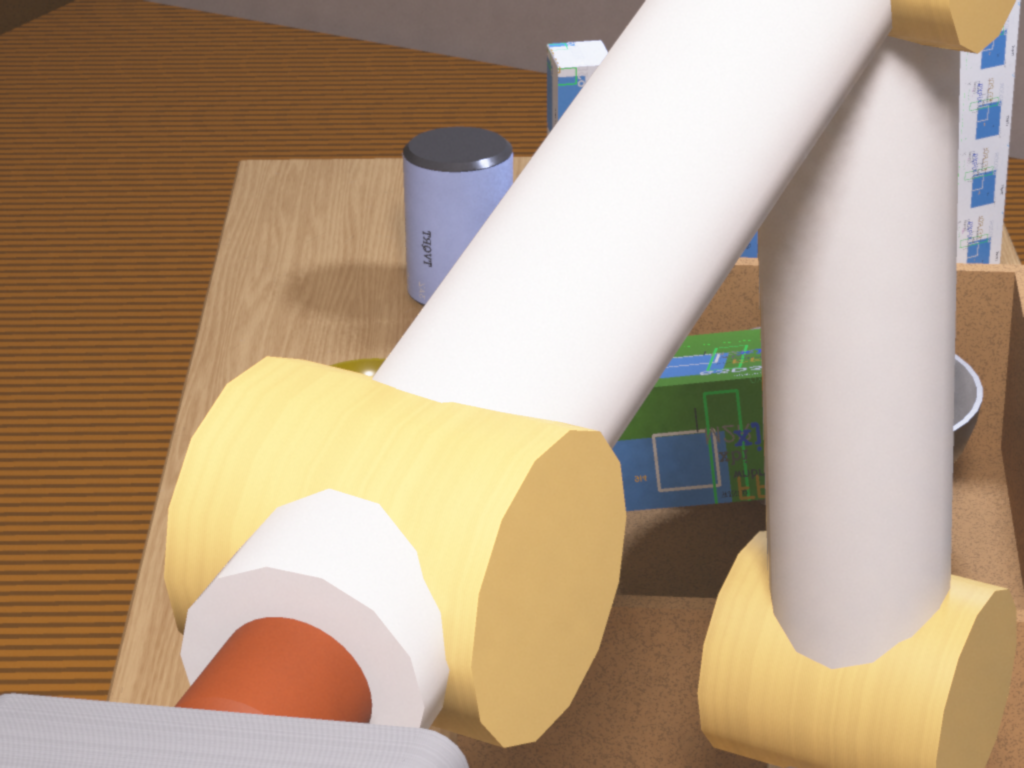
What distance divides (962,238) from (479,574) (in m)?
1.152

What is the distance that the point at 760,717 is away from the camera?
104.0 centimetres

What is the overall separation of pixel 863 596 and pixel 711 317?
0.588 metres

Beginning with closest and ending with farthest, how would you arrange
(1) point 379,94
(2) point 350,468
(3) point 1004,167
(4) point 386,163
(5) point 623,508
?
1. (2) point 350,468
2. (5) point 623,508
3. (3) point 1004,167
4. (4) point 386,163
5. (1) point 379,94

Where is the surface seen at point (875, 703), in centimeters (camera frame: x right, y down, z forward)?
(14.1, 12.4, 101.3)

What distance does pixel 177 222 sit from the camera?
4.254 m

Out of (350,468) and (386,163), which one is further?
(386,163)

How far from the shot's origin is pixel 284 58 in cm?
494.6

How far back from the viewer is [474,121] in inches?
182.72

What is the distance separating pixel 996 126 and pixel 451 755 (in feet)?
3.994

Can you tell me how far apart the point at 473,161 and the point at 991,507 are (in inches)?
16.85

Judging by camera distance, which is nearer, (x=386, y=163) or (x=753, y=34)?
(x=753, y=34)

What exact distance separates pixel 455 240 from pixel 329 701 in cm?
109.0

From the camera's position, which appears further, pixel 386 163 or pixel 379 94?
pixel 379 94

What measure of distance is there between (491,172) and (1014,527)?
1.454ft

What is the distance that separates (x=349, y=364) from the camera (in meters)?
1.665

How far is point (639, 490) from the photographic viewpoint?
4.149 feet

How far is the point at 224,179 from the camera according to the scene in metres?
4.415

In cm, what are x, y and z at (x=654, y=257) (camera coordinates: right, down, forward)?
(4.2, -3.8, 77.7)

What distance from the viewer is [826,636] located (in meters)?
1.014

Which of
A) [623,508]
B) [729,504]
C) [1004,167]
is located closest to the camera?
[623,508]

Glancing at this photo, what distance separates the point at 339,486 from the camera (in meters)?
0.724

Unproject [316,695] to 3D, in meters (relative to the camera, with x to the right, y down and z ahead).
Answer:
(-0.050, 0.080, 0.675)
